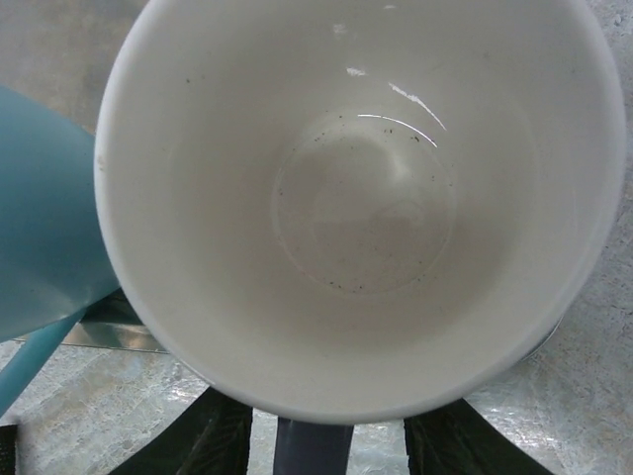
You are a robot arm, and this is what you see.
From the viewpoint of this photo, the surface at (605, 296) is 5.2 inches away.
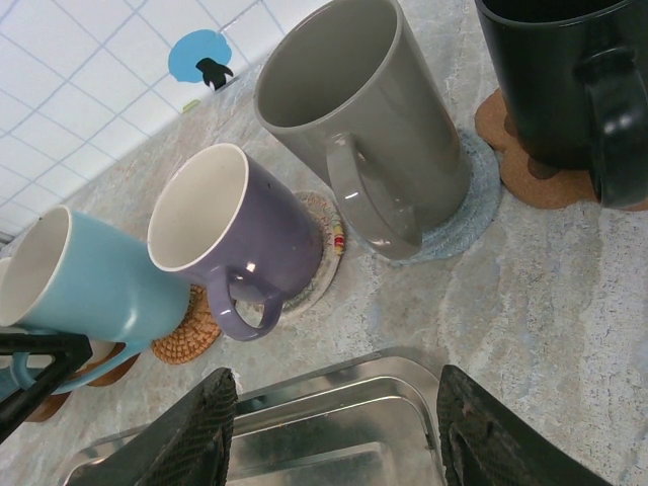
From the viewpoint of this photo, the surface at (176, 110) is 22.2 inches away.
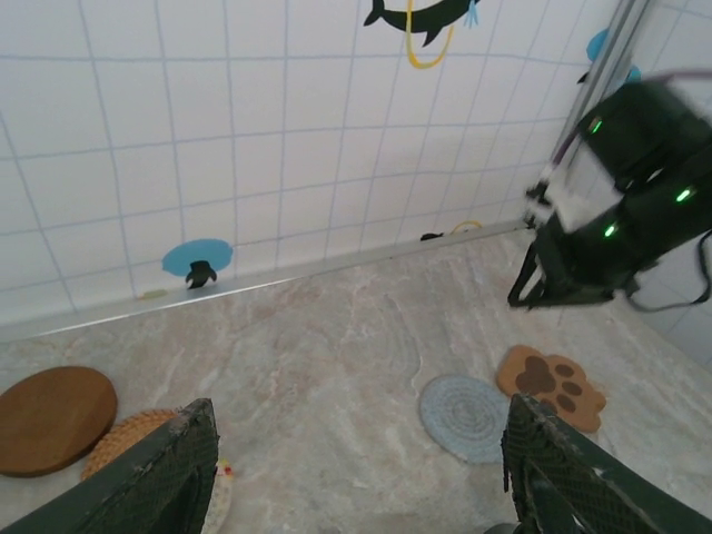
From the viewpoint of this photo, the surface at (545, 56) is 25.1 inches away.
